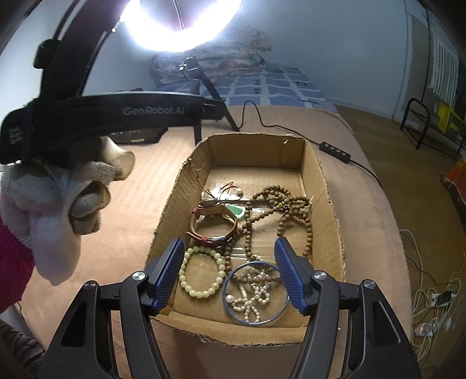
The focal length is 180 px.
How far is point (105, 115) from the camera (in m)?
0.060
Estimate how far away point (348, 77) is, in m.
1.071
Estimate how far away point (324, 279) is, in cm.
7.0
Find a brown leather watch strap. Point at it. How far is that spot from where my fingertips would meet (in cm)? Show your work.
Where the fingertips would meet: pixel (230, 243), depth ≈ 12.9 cm
Brown leather watch strap: pixel (219, 209), depth ≈ 23.3 cm
Forward = object depth − fingertip depth = 23.3 − 12.9 = 10.4 cm
Right of the fingertips ≈ -1.4 cm
Down from the fingertips ≈ -1.6 cm
Straight-line distance = √(forward² + right² + down²) = √(10.4² + (-1.4)² + (-1.6)²) = 10.6 cm
